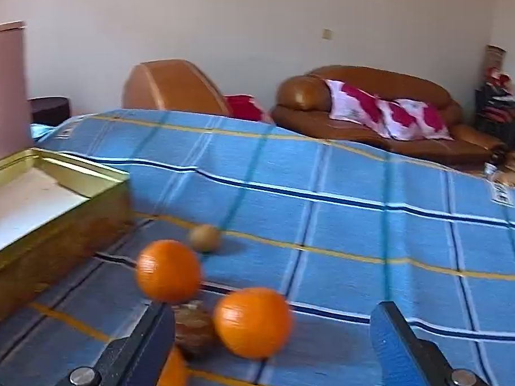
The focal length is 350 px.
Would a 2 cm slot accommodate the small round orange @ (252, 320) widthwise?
No
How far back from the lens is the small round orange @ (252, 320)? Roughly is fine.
Around 19 cm
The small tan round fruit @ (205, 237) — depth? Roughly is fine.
Around 29 cm
